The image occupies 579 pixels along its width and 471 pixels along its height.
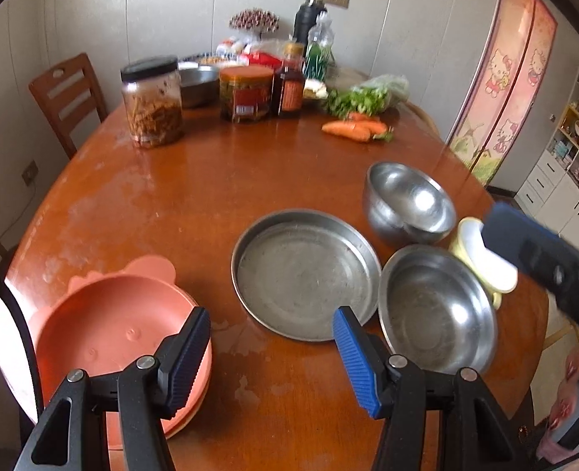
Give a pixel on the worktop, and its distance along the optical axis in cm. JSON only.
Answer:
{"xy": [193, 187], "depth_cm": 30.5}

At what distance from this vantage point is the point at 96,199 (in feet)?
0.889

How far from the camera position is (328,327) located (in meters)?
0.211

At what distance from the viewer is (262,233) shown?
0.838ft

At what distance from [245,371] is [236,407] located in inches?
1.21

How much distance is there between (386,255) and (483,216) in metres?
0.281

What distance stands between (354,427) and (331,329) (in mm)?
89

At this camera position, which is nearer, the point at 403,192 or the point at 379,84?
the point at 403,192

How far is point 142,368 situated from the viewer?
6.5cm

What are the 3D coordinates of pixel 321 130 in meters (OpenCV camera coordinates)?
(0.062, -0.199, 0.455)

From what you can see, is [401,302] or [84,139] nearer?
[401,302]

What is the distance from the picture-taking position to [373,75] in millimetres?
1110

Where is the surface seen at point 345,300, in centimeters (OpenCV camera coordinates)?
(5.3, 6.0, 23.1)

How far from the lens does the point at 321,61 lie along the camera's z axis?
565mm

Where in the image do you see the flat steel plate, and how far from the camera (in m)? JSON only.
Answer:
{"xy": [303, 279], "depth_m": 0.240}

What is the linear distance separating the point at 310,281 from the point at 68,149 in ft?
3.521

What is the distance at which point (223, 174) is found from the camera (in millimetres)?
328

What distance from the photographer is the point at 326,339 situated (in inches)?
7.78

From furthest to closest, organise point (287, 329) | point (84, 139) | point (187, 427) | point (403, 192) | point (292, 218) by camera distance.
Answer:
1. point (84, 139)
2. point (403, 192)
3. point (292, 218)
4. point (287, 329)
5. point (187, 427)

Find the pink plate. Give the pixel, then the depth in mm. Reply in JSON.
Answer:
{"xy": [118, 329], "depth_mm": 166}
